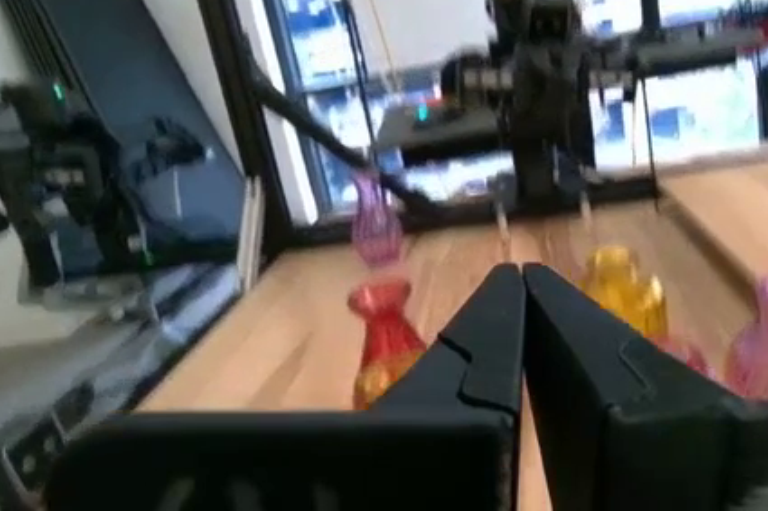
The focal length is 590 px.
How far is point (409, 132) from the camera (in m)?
1.18
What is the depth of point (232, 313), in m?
0.65
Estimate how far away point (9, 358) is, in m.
2.26
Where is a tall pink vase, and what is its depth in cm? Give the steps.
Position in the image: (376, 230)
Opposite edges: (377, 177), (377, 266)
Span in the image = 266 - 177 = 89 px
Real span: about 10.7 cm
Depth = focal length * real span / span in the image = 590 * 10.7 / 89 = 70.9 cm
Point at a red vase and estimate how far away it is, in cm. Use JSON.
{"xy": [389, 351], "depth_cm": 27.9}
